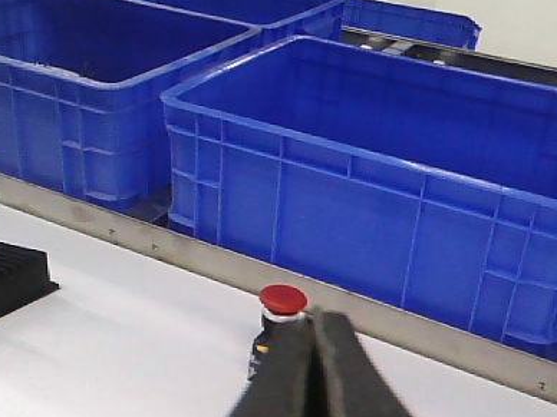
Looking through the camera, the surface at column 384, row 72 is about 89.9 cm away.
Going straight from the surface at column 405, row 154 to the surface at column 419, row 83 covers 9.5 cm.
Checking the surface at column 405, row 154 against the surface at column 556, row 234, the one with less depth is the surface at column 556, row 234.
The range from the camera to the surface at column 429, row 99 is 88.3 cm.
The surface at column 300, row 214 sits 67.6 cm from the camera.
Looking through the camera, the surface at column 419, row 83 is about 88.3 cm away.
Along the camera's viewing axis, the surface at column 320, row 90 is 94.7 cm out.
